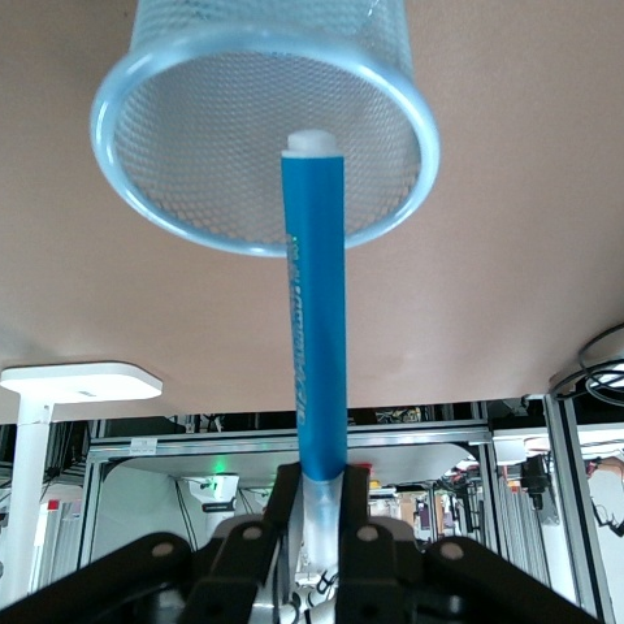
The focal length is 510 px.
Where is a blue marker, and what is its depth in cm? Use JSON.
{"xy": [315, 325], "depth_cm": 12.5}
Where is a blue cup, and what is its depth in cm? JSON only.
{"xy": [265, 124], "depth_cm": 18.6}
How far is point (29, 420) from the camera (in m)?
0.627
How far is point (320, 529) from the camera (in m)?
0.152
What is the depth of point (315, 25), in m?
0.109
